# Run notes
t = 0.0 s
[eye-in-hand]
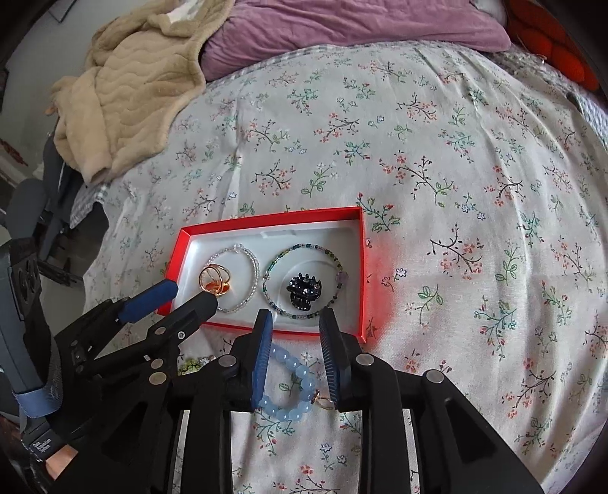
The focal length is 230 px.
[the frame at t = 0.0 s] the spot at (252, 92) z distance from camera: 12.5 in
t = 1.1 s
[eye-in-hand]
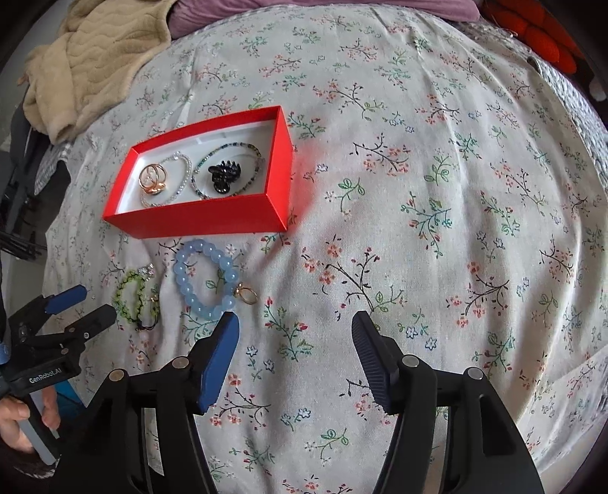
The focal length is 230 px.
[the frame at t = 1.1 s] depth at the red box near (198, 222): 7.1 in
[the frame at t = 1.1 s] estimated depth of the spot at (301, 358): 6.3 in
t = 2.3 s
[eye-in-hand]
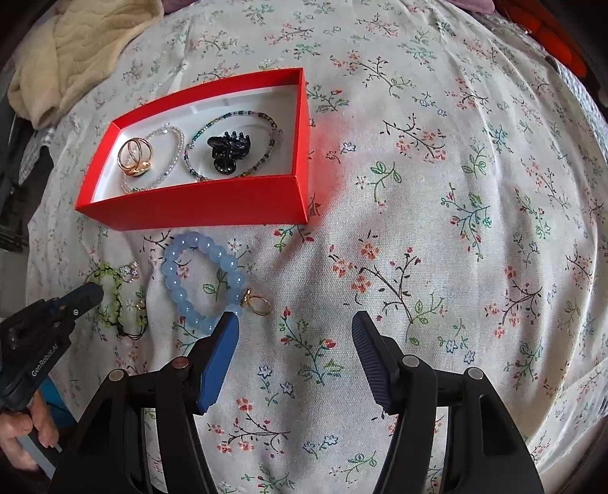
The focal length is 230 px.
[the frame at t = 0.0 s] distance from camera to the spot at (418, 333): 6.3 in
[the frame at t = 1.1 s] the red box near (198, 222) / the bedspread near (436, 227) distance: 7.7 in
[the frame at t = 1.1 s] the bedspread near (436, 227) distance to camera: 6.5 in
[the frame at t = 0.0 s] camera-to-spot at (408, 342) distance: 6.4 in
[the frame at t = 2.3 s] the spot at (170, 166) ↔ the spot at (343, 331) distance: 6.3 in
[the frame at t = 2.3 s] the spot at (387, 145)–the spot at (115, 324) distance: 10.8 in
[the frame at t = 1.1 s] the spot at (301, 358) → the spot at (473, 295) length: 5.7 in
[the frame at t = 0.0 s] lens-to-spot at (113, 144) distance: 19.7 in
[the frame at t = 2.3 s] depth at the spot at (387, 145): 6.0 in
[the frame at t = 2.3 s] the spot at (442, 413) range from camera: 4.3 in
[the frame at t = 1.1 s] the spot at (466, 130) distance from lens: 7.0 in
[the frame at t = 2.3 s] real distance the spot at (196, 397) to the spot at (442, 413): 6.0 in
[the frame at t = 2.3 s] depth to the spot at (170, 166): 5.4 in
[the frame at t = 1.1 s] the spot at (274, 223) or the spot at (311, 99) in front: the spot at (274, 223)
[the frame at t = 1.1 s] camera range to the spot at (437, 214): 6.6 in
